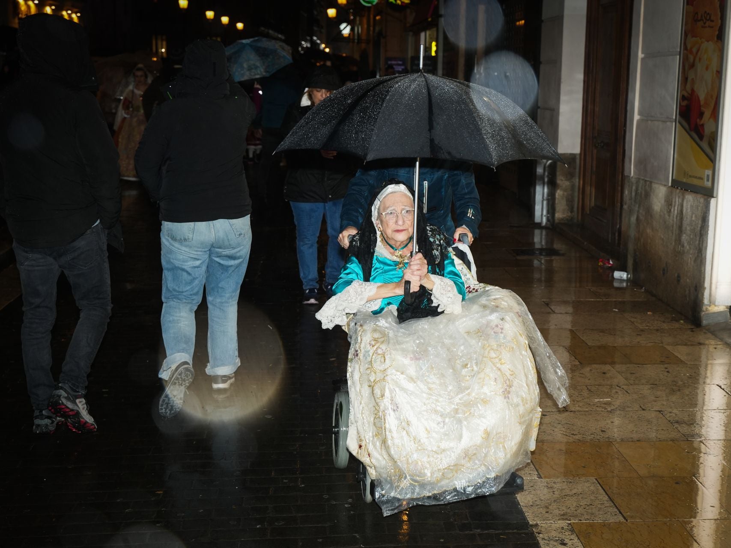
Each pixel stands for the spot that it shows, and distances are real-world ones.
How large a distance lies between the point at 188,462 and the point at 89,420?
0.79 metres

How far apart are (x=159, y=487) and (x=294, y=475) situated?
68 cm

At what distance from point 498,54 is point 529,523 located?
1302 cm

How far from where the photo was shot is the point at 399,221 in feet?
13.8

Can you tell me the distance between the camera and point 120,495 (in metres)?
4.22

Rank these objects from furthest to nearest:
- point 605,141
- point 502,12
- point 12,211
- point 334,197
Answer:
point 502,12 > point 605,141 > point 334,197 > point 12,211

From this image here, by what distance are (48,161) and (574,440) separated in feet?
10.8

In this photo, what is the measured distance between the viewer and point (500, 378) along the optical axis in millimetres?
3801

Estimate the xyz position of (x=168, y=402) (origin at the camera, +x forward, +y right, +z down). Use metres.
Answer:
(5.18, -1.19, 0.77)

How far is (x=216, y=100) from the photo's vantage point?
5.04m

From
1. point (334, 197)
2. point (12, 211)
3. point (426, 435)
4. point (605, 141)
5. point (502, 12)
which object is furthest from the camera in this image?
point (502, 12)

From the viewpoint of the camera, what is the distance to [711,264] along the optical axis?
694 cm

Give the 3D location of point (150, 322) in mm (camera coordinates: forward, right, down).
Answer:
(7267, -1814, 407)

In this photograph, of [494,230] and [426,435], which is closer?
[426,435]

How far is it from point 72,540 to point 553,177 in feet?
30.2

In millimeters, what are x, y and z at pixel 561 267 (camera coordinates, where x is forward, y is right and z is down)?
(9425, 2161, -68)

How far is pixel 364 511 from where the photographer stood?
407 cm

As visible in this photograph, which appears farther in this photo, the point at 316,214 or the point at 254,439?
the point at 316,214

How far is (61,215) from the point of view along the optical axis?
4.68 m

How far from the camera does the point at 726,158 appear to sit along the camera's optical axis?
6.72 m

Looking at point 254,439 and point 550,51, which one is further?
point 550,51

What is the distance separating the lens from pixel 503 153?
387 centimetres

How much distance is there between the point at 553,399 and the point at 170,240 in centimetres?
260
